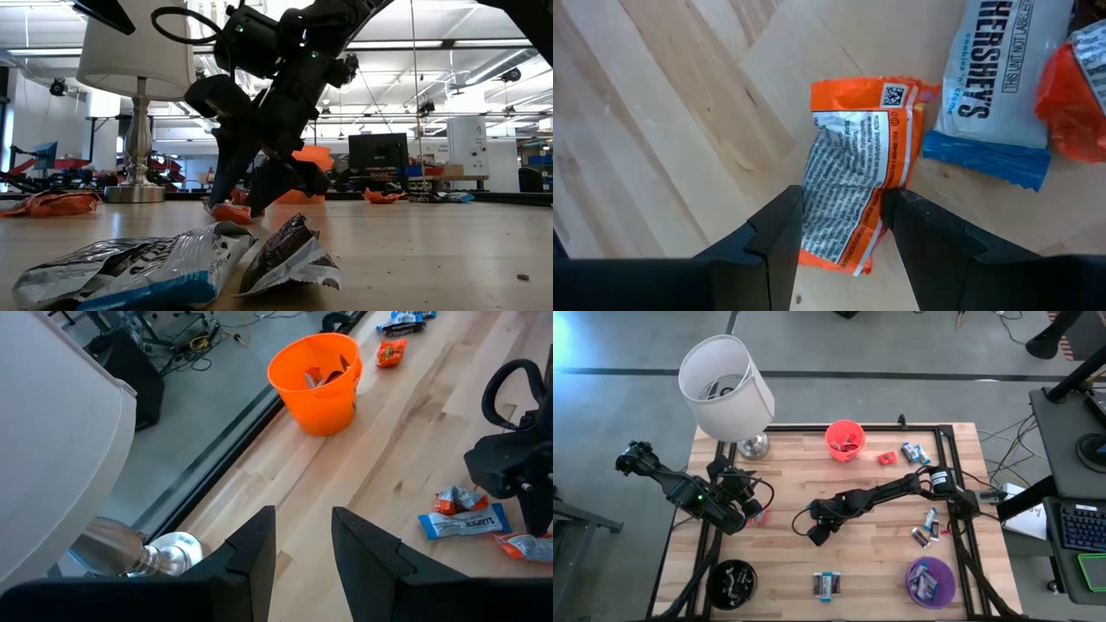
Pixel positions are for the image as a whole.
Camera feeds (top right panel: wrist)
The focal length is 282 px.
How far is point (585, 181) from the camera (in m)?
0.19
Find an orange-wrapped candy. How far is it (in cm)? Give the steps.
Position in the image: (850, 164)
Opposite edges: (857, 276), (875, 77)
Span in pixels = √((875 − 857)² + (276 − 77)²) = 200 px
Actual span ≈ 6.8 cm
Distance from the camera = focal length × actual span ÷ span in pixels = 282 × 6.8 ÷ 200 = 9.6 cm
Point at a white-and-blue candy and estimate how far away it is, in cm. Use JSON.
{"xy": [989, 82], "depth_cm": 6.7}
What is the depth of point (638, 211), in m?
0.17
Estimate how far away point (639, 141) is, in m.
0.15
